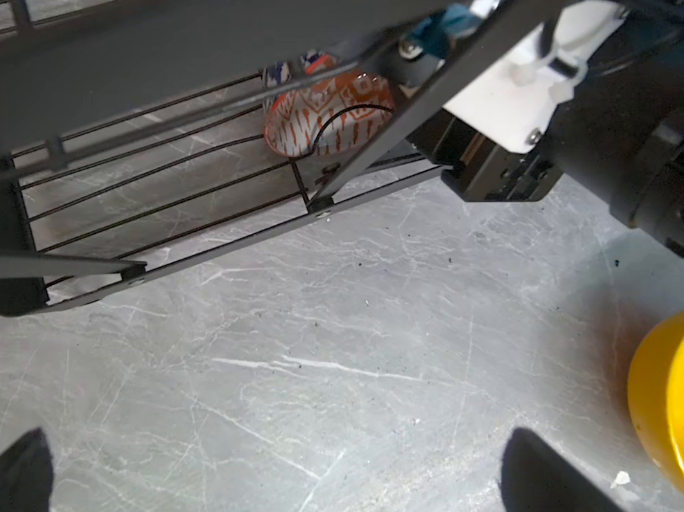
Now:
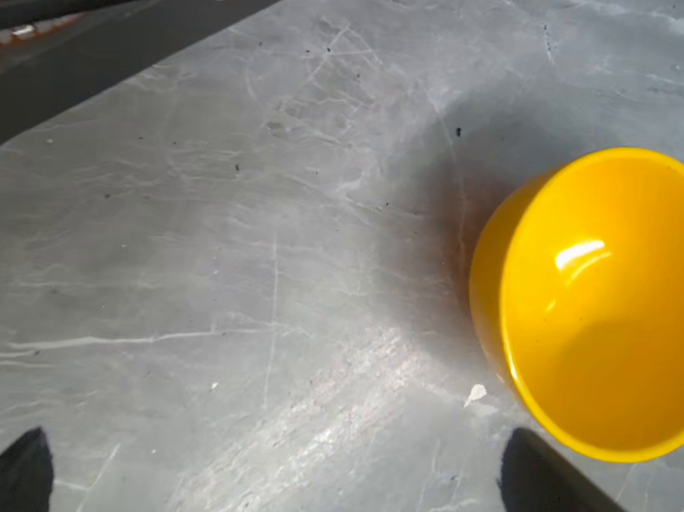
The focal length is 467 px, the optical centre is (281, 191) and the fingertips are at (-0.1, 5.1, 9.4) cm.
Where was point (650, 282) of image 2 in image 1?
out of view
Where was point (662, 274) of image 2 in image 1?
out of view
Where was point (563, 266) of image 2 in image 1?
out of view
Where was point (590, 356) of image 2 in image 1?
out of view
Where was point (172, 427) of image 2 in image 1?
[383, 446]
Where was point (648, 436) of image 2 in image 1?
out of view
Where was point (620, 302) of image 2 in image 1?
out of view
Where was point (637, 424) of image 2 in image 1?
out of view
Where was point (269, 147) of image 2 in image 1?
[473, 249]
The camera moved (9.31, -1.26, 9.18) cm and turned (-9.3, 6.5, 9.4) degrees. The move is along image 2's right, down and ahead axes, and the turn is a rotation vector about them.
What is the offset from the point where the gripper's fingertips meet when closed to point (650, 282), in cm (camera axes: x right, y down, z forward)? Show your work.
Same point in image 1: out of view, so can't triangulate
Depth by eye ≈ 21.2 cm
Right of the camera ≈ 16.8 cm
Down from the camera ≈ 3.9 cm
From the fingertips = (right, down, depth) − fingertips = (16.8, 3.9, 21.2) − (-0.1, 5.1, 9.4) = (16.9, -1.2, 11.8) cm
Between the fingers? no
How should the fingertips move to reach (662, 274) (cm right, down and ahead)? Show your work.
Same point in image 1: out of view, so can't triangulate
Depth by eye ≈ 20.7 cm
Right of the camera ≈ 17.0 cm
Down from the camera ≈ 3.5 cm
From the fingertips = (right, down, depth) − fingertips = (17.0, 3.5, 20.7) − (-0.1, 5.1, 9.4) = (17.1, -1.6, 11.3) cm
Between the fingers? no
